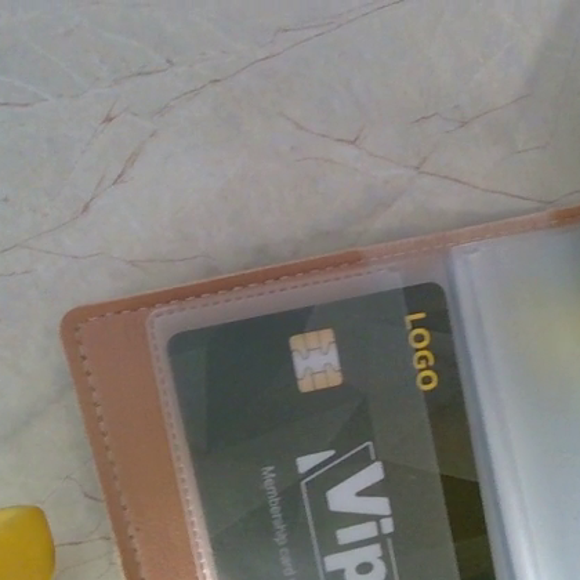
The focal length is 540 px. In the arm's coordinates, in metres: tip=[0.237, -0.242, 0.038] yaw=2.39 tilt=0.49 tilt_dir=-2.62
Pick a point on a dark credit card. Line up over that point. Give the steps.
Dark credit card: pixel (300, 456)
Where the gripper would land: (311, 509)
Gap right in the image ≈ -0.002 m
Gap up in the image ≈ 0.011 m
Image right, in the arm's axes = (cos(yaw), sin(yaw)) = (cos(2.39), sin(2.39)) = (-0.731, 0.683)
Image up, in the arm's axes = (-sin(yaw), cos(yaw)) = (-0.683, -0.731)
Move = gap right × image right + gap up × image up = -0.002 × (-0.731, 0.683) + 0.011 × (-0.683, -0.731) = (-0.006, -0.009) m
New position = tip + move = (0.237, -0.242) + (-0.006, -0.009) = (0.231, -0.251) m
Distance to move = √((-0.006)² + (-0.009)²) = 0.011 m
Lined up to begin with (within 0.02 m)? 0.011 < 0.02, so yes
